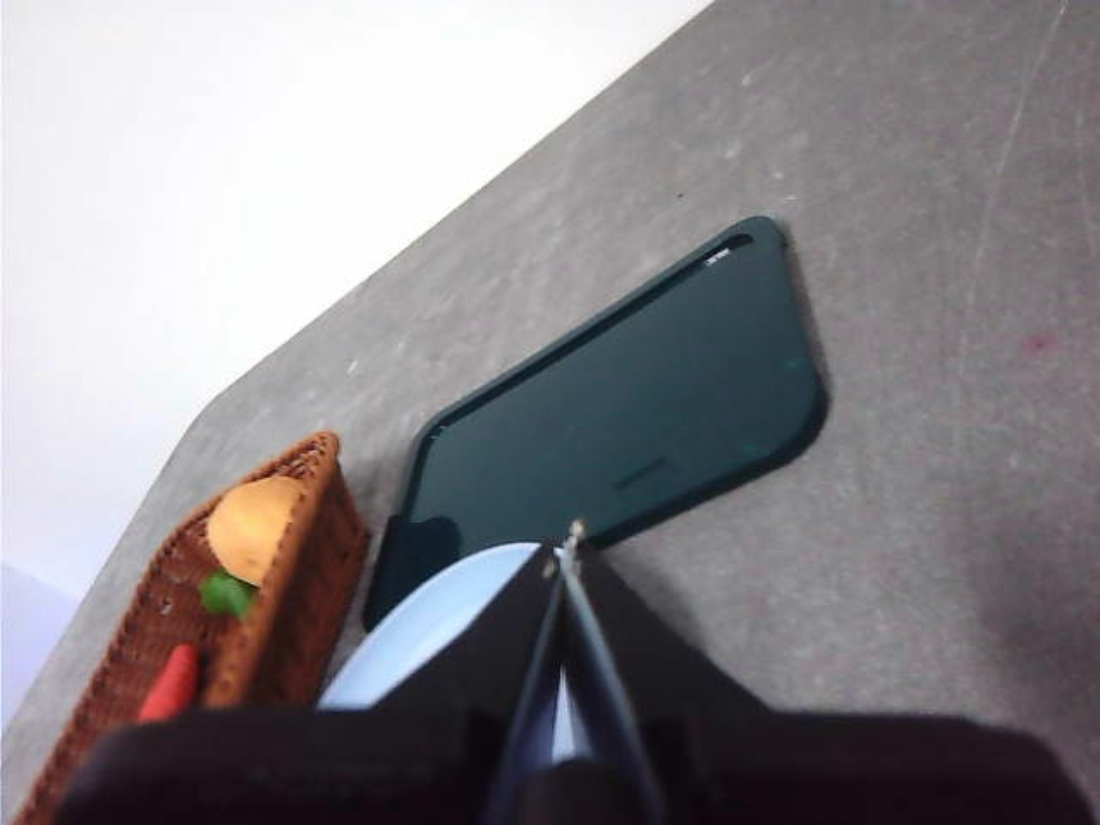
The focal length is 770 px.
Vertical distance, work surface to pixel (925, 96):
0 centimetres
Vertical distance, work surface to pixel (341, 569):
2 centimetres
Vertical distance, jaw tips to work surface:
13 centimetres
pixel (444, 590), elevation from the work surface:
3 centimetres
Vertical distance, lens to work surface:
21 centimetres
